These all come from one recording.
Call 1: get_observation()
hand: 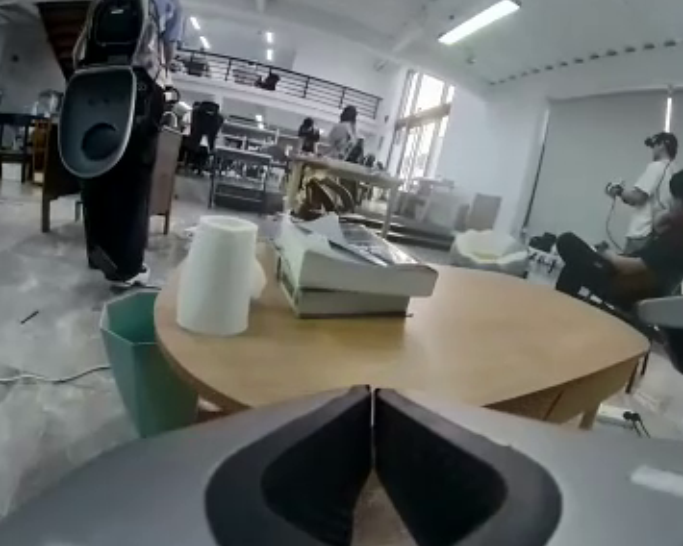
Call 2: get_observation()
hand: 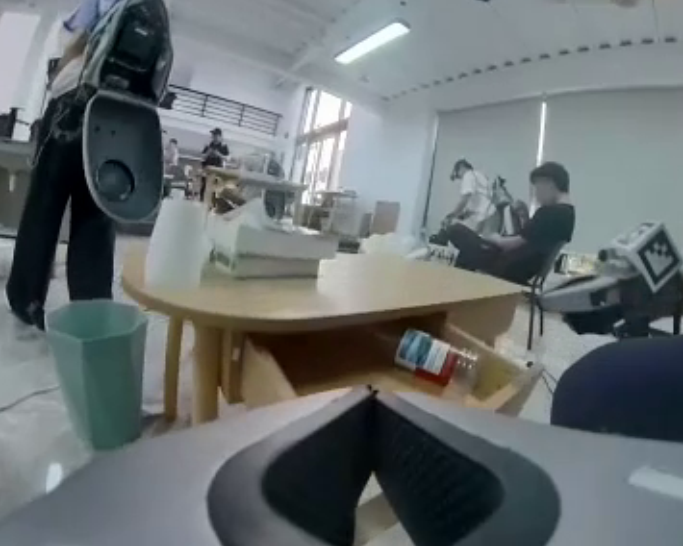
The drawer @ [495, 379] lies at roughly 1.4 feet from the camera.
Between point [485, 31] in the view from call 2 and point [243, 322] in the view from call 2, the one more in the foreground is point [243, 322] in the view from call 2.
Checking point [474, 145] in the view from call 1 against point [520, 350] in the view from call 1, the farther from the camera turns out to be point [474, 145] in the view from call 1.
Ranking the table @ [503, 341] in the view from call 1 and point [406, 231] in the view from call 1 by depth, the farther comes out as point [406, 231] in the view from call 1.
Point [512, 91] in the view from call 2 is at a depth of 9.8 feet.
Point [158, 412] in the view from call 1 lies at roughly 1.8 feet from the camera.
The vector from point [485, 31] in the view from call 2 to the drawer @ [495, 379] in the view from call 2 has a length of 12.1 feet.
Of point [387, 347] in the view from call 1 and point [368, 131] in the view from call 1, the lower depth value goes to point [387, 347] in the view from call 1.
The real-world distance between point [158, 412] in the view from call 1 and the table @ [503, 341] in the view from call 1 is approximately 2.2 feet.
